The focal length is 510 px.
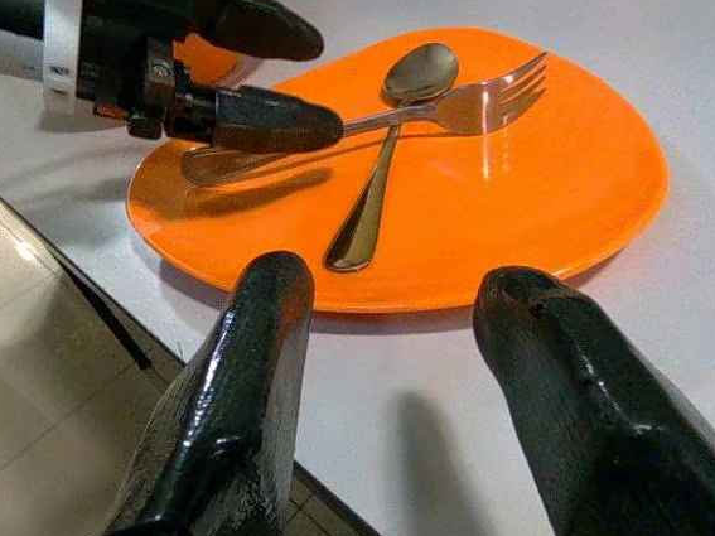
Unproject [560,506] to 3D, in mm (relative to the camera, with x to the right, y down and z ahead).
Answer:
(28, 33, 72)

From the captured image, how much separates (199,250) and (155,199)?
4.5 centimetres

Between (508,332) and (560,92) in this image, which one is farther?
(560,92)

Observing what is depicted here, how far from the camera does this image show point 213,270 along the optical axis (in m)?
0.20

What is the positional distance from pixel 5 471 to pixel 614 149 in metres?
1.22

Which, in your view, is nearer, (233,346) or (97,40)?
(233,346)

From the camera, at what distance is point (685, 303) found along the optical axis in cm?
17.2

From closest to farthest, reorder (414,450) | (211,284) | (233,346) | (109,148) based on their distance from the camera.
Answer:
(233,346)
(414,450)
(211,284)
(109,148)

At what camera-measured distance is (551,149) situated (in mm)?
232

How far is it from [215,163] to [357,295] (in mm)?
125

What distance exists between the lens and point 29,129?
1.270 feet

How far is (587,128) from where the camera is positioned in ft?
0.75

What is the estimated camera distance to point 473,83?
0.27 metres

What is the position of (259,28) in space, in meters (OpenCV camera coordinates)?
(-0.050, -0.121, 0.252)

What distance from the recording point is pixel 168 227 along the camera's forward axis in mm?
229

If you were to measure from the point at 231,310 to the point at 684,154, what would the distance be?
0.24 metres

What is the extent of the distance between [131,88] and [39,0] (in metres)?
0.04

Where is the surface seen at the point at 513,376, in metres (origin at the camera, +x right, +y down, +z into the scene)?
(0.026, 0.018, 0.087)

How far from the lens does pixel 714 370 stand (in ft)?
0.50

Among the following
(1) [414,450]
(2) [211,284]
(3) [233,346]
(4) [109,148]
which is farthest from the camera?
(4) [109,148]

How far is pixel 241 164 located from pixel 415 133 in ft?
0.30

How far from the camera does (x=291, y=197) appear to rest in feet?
0.80
